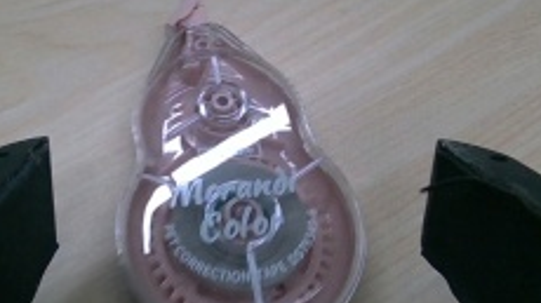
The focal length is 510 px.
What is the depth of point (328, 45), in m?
0.150
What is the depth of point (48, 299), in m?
0.111
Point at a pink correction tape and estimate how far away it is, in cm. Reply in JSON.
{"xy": [241, 236], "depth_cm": 10.3}
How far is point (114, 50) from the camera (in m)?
0.147
